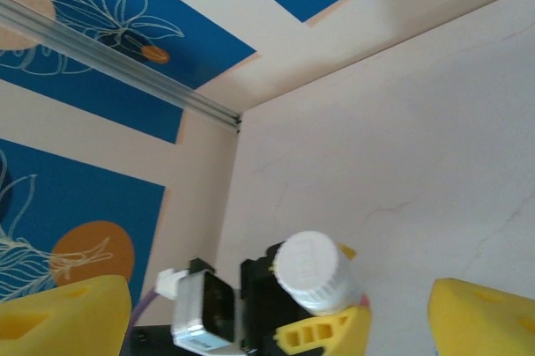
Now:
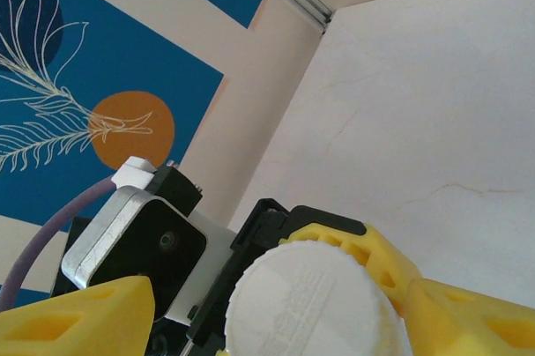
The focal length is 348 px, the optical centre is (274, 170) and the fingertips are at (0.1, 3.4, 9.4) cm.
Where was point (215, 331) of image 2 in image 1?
[264, 334]
